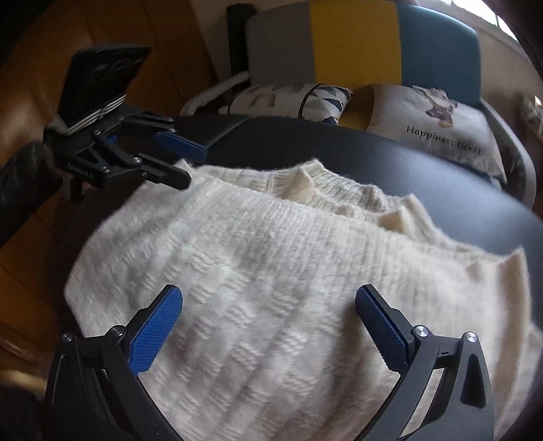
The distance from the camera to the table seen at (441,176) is 18.5 cm.
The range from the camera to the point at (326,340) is 9.9 cm.
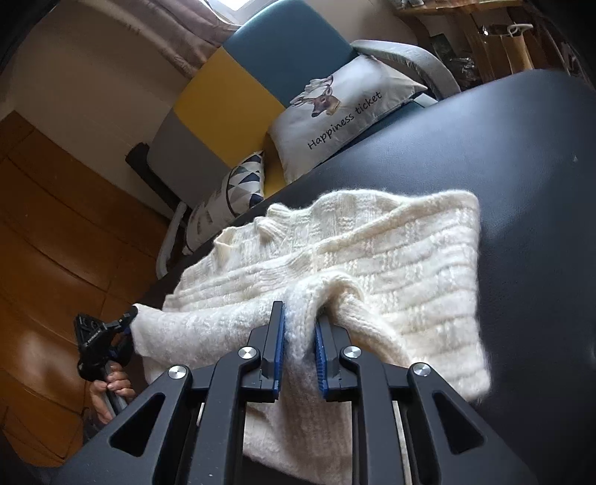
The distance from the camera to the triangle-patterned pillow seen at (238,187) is 78.1 cm.
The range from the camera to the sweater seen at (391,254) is 14.7 cm.
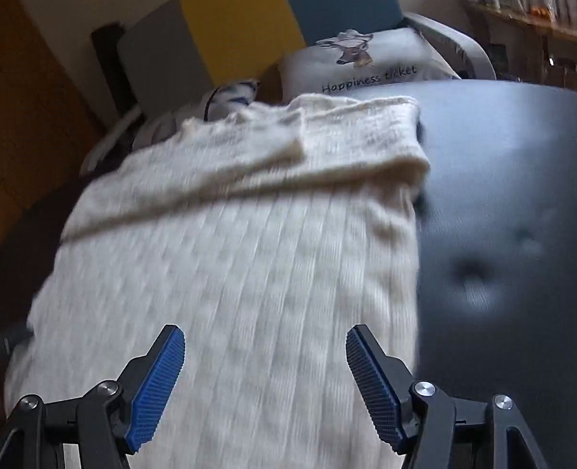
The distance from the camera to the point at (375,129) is 24.7 cm.
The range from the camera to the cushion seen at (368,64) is 68.6 cm.
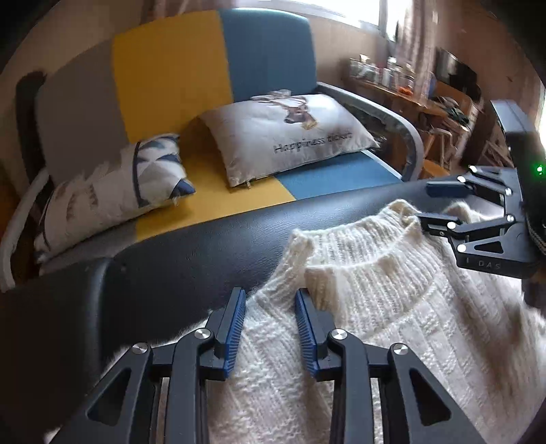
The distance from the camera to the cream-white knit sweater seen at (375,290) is 11.9 cm.
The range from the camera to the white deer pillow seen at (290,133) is 51.3 cm.
